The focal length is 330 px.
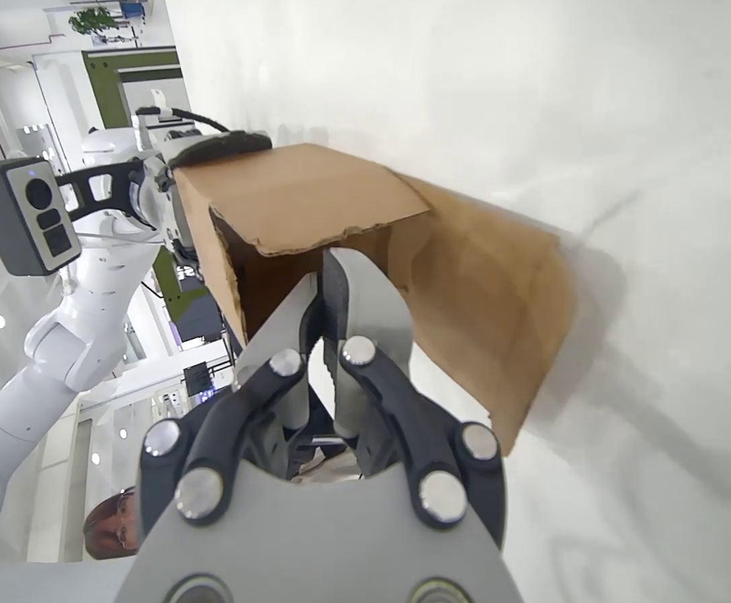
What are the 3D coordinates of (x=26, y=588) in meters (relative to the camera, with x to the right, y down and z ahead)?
(-0.351, 0.307, 0.283)

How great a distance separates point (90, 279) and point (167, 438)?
395 mm

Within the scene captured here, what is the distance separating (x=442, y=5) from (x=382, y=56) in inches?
1.30

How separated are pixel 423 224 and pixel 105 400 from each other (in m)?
7.449

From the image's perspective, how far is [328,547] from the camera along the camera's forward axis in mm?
53

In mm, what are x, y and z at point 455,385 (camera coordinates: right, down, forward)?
(41, 39, 157)

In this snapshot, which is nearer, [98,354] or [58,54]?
[98,354]

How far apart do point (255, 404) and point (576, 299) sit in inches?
3.44

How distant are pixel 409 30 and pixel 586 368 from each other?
0.120m

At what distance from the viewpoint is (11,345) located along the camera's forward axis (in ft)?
14.406

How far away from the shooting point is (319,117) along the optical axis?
0.170 meters

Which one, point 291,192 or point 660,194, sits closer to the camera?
point 660,194

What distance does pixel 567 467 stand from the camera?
116mm

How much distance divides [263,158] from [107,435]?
24.253 ft

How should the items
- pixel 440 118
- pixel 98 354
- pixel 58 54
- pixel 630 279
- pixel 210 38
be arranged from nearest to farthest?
pixel 630 279, pixel 440 118, pixel 210 38, pixel 98 354, pixel 58 54

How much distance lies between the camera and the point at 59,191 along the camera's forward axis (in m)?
0.178

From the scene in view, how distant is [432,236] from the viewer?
128 mm

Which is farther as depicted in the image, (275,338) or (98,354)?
(98,354)

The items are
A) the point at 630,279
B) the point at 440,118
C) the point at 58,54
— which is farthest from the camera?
the point at 58,54

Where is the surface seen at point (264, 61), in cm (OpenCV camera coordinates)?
(-7.2, -17.3, 20.5)

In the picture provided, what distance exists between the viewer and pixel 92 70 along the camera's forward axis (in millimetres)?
572

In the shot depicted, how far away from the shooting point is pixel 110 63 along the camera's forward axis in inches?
23.04

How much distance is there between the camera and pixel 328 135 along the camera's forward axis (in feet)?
0.557
